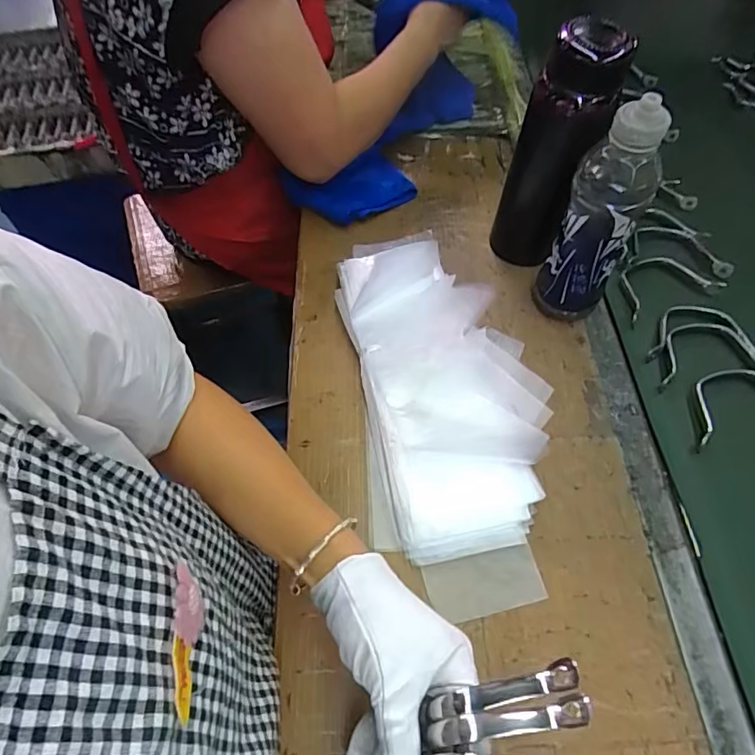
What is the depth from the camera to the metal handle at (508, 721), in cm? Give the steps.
Edge pixels: (425, 737), (591, 707)
Real span across the view ≈ 9.2 cm
Apparent span = √((591 - 425)² + (737 - 707)²) = 169 px
Focal length ≈ 520 px
Distance = focal length × real span / apparent span = 520 × 9.2 / 169 = 28.3 cm
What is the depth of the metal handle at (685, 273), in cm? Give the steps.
Edge pixels: (631, 321), (726, 284)
Real span across the view ≈ 11.7 cm
Apparent span = √((726 - 631)² + (321 - 284)²) = 102 px
Distance = focal length × real span / apparent span = 520 × 11.7 / 102 = 59.6 cm
